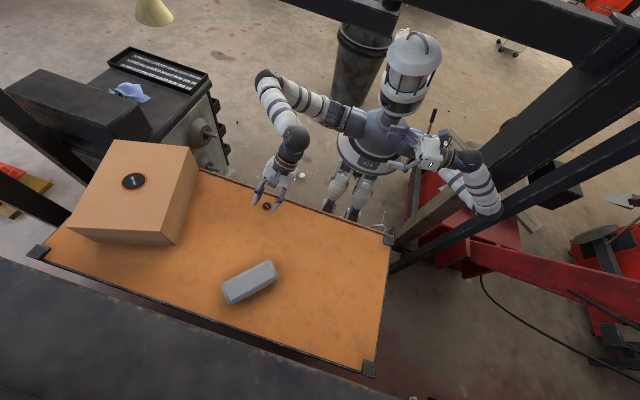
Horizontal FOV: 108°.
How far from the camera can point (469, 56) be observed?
374.3 centimetres

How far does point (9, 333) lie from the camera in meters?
0.438

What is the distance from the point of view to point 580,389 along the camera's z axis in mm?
1593

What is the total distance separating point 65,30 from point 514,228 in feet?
14.681

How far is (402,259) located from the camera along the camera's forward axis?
1.552m

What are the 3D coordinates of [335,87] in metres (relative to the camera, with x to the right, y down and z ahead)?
(0.165, -1.201, 2.492)

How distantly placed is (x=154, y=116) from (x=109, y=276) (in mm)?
759

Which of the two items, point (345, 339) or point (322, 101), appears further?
point (322, 101)

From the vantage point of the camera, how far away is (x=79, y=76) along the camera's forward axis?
218.6 cm

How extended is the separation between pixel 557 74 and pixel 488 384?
508.0 centimetres

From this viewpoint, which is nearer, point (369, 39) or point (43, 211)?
point (43, 211)

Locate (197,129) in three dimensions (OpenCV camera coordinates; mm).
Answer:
(-635, -366, 1212)

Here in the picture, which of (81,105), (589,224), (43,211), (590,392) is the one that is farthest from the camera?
(589,224)

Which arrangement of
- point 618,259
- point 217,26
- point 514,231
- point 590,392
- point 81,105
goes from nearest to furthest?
point 81,105 → point 514,231 → point 590,392 → point 618,259 → point 217,26

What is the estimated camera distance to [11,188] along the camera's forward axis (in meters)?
0.851

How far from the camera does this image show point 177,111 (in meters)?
1.088

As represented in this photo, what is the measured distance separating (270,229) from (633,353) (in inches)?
96.81

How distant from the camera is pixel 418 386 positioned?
1443mm

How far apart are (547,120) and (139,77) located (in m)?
1.655

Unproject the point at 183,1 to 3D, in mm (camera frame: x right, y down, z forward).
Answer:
(-1819, -2645, 3112)

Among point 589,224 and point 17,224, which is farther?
point 589,224

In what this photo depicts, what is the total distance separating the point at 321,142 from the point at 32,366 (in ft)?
6.999

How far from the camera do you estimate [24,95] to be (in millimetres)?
813
